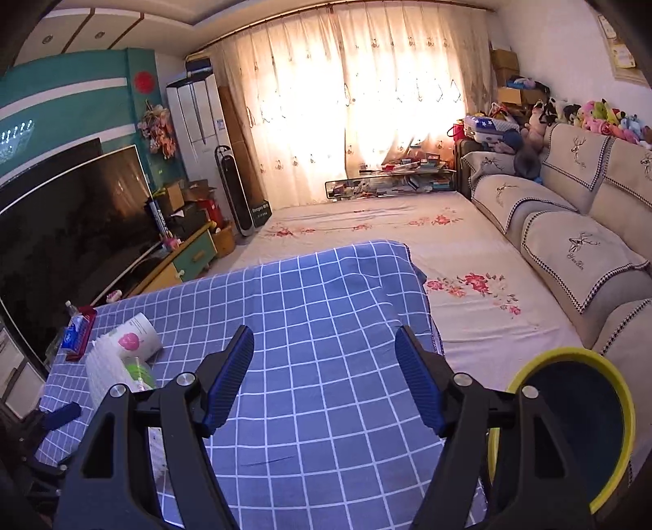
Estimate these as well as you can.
Is point <407, 468> more than 7 cm from where the picture was taken?
=> Yep.
Is point <258, 255> more than 400 cm from where the picture was taken?
=> Nope.
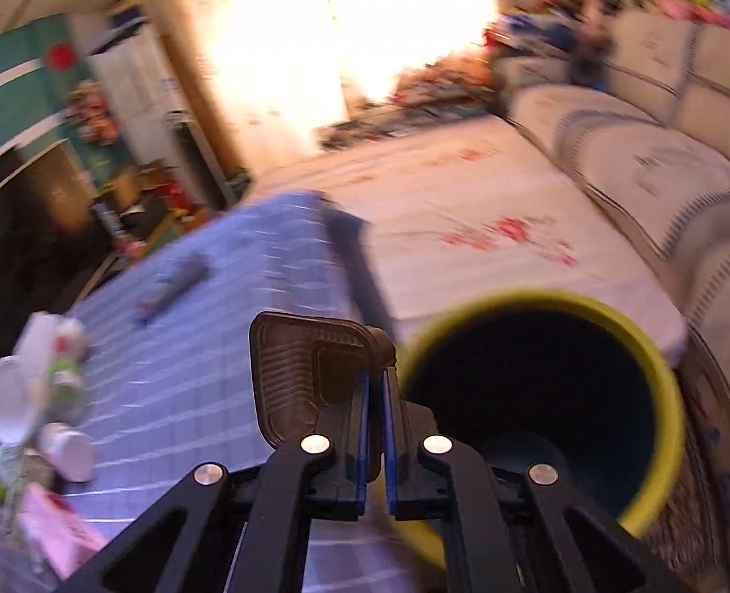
Is point <512, 502> more than 13 cm from where the picture was taken?
=> Nope.
Is point <522, 60> more than 220 cm from where the picture was taken?
=> Nope.
